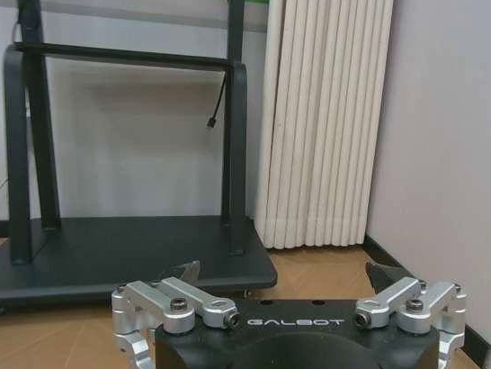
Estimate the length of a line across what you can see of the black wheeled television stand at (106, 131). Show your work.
True size ≈ 55.0 cm
Edges: (6, 140), (245, 120)
Apparent size = √((245 - 6)² + (140 - 120)²) = 240 px
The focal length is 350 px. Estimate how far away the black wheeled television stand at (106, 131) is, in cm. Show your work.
Distance from the camera = focal length × true size / apparent size = 350 × 55.0 / 240 = 80.2 cm
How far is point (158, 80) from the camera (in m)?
1.085
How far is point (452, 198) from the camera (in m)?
0.842
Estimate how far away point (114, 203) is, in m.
1.166
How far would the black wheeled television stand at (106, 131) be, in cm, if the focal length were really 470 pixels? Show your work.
Distance from the camera = focal length × true size / apparent size = 470 × 55.0 / 240 = 107.7 cm
